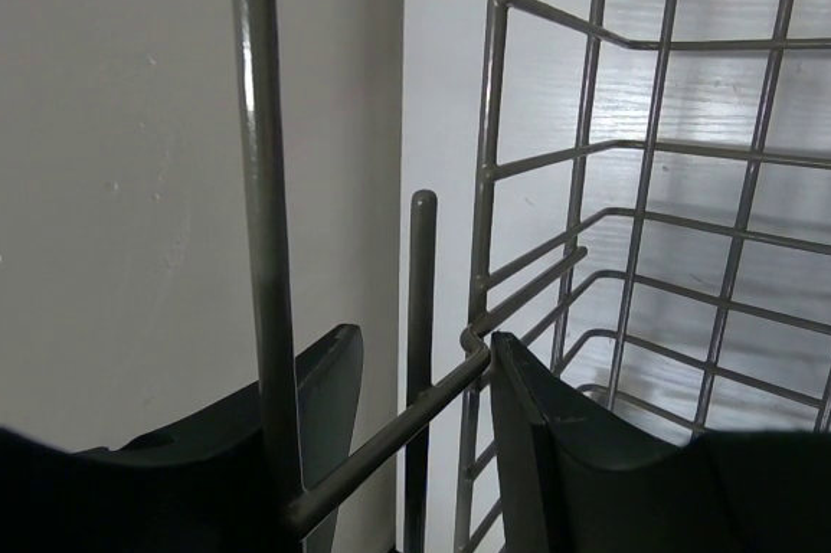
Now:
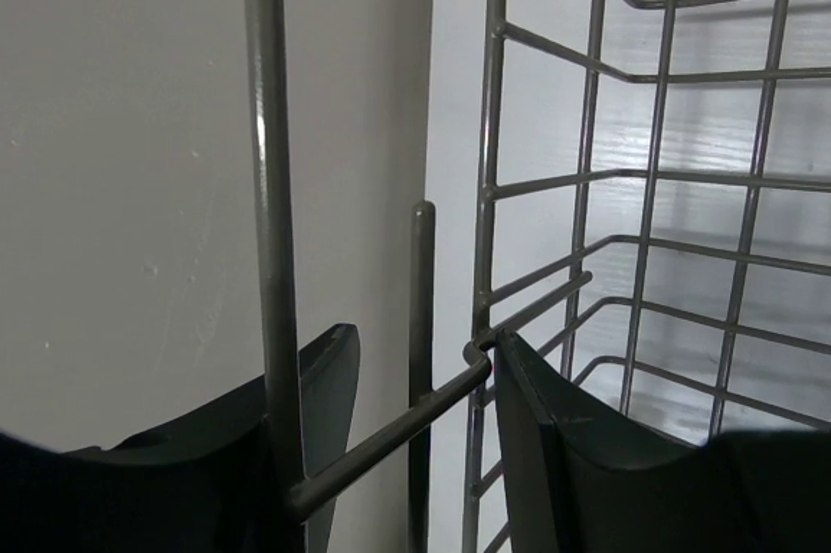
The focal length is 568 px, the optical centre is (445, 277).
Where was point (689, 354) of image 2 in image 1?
[680, 329]
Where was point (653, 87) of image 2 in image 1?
[654, 54]
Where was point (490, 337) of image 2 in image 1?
moved
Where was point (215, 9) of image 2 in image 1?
out of view
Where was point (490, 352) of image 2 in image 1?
moved
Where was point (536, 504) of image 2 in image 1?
on the gripper
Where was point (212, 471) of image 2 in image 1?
on the gripper
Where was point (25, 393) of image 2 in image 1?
out of view
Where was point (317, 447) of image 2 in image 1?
on the gripper
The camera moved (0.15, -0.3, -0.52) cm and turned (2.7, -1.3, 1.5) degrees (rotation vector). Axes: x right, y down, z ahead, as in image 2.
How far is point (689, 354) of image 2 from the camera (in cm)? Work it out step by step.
In image 1: (680, 329)
Lens distortion: small
Without the rotation = (680, 329) rotated by (-2.7, 1.3, -1.5) degrees = (698, 350)
Parallax in x = 698 − 689 = 9 px, too small to triangulate
Depth by eye ≈ 27.5 cm
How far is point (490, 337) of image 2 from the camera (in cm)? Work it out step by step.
In image 1: it moved, so can't triangulate
Depth by eye ≈ 14.1 cm
